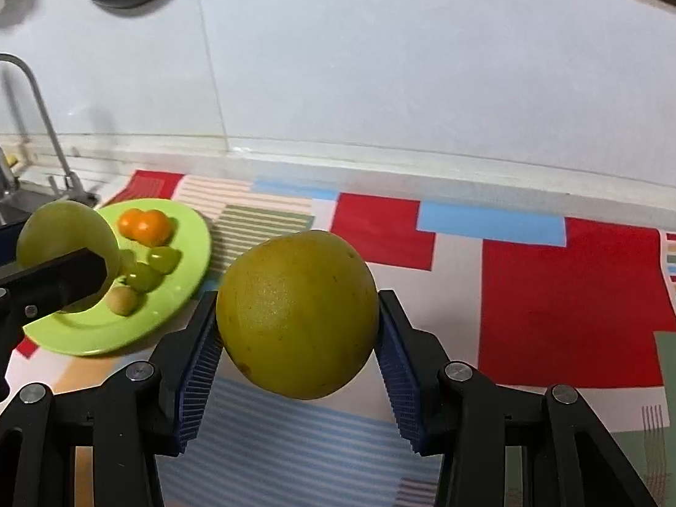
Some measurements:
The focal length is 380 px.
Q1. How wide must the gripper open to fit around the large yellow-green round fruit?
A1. 4.5 centimetres

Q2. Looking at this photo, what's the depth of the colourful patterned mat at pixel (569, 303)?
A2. 25.0 centimetres

